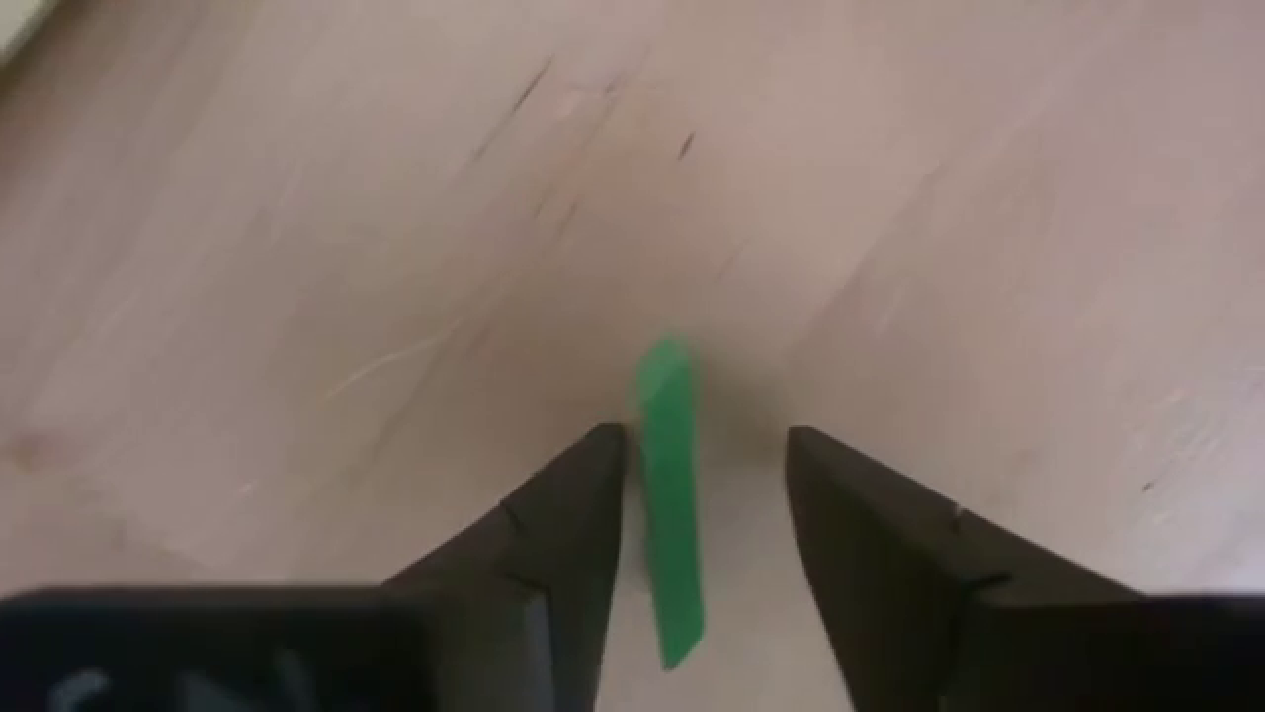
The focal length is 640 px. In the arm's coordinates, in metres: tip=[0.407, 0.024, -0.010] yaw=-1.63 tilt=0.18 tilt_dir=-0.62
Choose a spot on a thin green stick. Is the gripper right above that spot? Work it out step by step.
Thin green stick: at (669, 493)
Going straight down, the gripper lands at: (693, 459)
Offset right in the image ≈ -0.005 m
Offset up in the image ≈ -0.003 m
Image right, in the arm's axes = (cos(yaw), sin(yaw)) = (cos(-1.63), sin(-1.63)) = (-0.059, -0.998)
Image up, in the arm's axes = (-sin(yaw), cos(yaw)) = (0.998, -0.059)
Move = offset right × image right + offset up × image up = -0.005 × (-0.059, -0.998) + (-0.003) × (0.998, -0.059) = (-0.003, 0.005) m
New position = tip + move = (0.407, 0.024) + (-0.003, 0.005) = (0.404, 0.029) m
Distance to move = √((-0.003)² + 0.005²) = 0.006 m
Lined up (within 0.02 m)? 0.006 < 0.02, so yes
